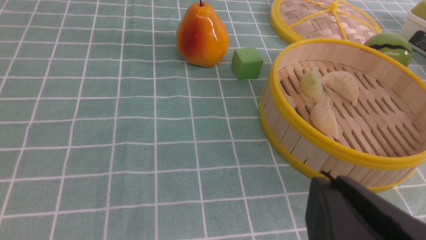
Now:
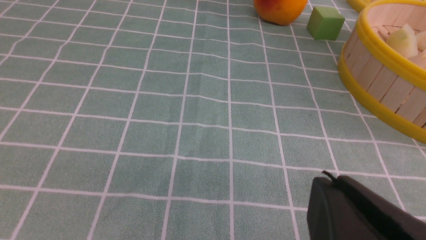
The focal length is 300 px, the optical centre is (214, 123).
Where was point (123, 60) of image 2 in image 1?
[47, 138]
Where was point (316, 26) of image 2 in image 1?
[237, 68]
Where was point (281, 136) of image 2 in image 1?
[204, 204]
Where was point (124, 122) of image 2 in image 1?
[52, 216]
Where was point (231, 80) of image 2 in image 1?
[157, 144]
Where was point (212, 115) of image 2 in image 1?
[139, 192]
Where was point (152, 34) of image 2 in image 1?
[76, 99]
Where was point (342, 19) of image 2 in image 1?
[260, 62]
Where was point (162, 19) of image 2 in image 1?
[85, 76]
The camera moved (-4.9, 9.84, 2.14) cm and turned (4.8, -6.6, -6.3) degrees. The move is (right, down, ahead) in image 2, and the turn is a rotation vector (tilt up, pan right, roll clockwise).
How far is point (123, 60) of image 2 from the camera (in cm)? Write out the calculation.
Same point in image 1: (47, 138)
Lens distortion: small
With the camera's turn undone = (47, 138) rotated by (-4.8, 6.6, 6.3) degrees = (87, 146)
Shift in y = 146 − 60 = 86 px
Pixels from centre = 146 − 123 = 23 px
Depth = (focal length × move down − pixels from centre × move ahead) / shift = (300 × 9.84 − 23 × 2.14) / 86 = (2952 − 49.22) / 86 = 2902.78 / 86 = 33.8 cm
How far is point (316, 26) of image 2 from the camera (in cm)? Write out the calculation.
Same point in image 1: (237, 68)
Lens distortion: small
With the camera's turn undone = (237, 68) rotated by (-4.8, 6.6, 6.3) degrees = (276, 98)
Shift in y = 98 − 26 = 72 px
Pixels from centre = 98 − 123 = -25 px
Depth = (focal length × move down − pixels from centre × move ahead) / shift = (300 × 9.84 − (-25) × 2.14) / 72 = (2952 − (-53.5)) / 72 = 3005.5 / 72 = 41.7 cm
